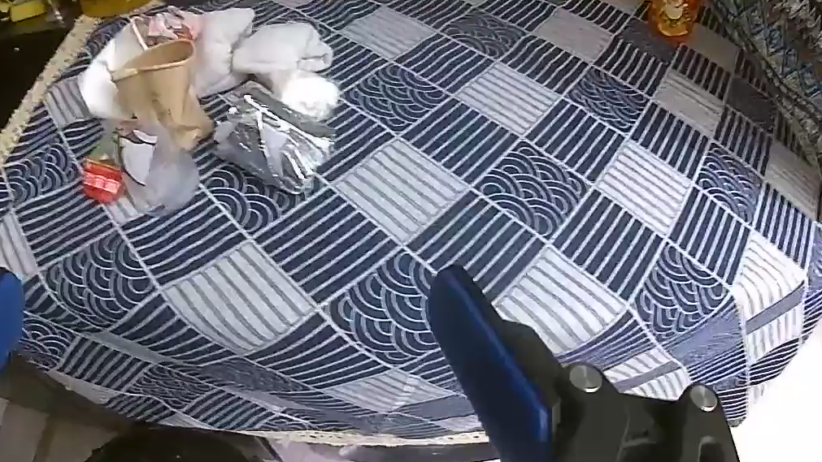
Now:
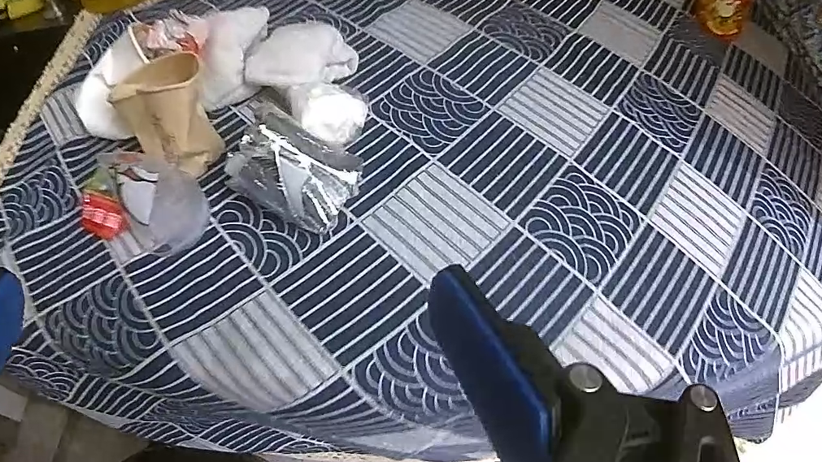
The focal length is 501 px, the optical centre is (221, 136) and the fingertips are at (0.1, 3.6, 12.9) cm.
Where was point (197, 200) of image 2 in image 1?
[188, 167]
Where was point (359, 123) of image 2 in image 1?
[332, 104]
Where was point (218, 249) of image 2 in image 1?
[206, 209]
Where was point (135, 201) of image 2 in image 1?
[134, 162]
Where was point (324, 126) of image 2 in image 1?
[300, 104]
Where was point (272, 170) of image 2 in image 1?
[256, 135]
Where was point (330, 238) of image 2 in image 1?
[306, 198]
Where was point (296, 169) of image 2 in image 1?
[277, 133]
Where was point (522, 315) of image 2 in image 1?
[478, 263]
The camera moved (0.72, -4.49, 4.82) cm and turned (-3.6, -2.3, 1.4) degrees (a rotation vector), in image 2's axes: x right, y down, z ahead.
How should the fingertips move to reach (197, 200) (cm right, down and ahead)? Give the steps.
Same point in image 1: (188, 167)
Lens distortion: small
Corrected for the turn = (188, 167) rotated by (3.6, 2.3, -1.4) degrees = (209, 136)
Parallax in y = 136 − 200 = -64 px
Pixels from centre = 136 − 136 = 0 px
Depth = (focal length × move down − pixels from centre × move ahead) / parallax = (501 × (-4.49) − 0 × 4.82) / (-64) = (-2249.49 − 0) / (-64) = -2249.49 / (-64) = 35.1 cm
Right of the camera = (x − centre x) × depth / focal length = (197 − 221) × 35.1 / 501 = -1.7 cm
Down from the camera = (y − centre y) × depth / focal length = (200 − 136) × 35.1 / 501 = 4.5 cm
Offset = (right, down, depth) − fingertips = (-1.7, 4.5, 35.1) − (0.1, 3.6, 12.9) = (-1.8, 0.9, 22.2) cm
Between the fingers? no
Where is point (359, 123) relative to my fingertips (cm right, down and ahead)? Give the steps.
Same point in image 1: (332, 104)
Lens distortion: small
Corrected for the turn = (332, 104) rotated by (3.6, 2.3, -1.4) degrees = (353, 69)
Parallax in y = 69 − 123 = -54 px
Pixels from centre = 69 − 136 = -67 px
Depth = (focal length × move down − pixels from centre × move ahead) / parallax = (501 × (-4.49) − (-67) × 4.82) / (-54) = (-2249.49 − (-322.94)) / (-54) = -1926.55 / (-54) = 35.7 cm
Right of the camera ≈ 10.2 cm
Down from the camera ≈ -1.0 cm
Offset = (right, down, depth) − fingertips = (10.2, -1.0, 35.7) − (0.1, 3.6, 12.9) = (10.1, -4.6, 22.8) cm
Between the fingers? no
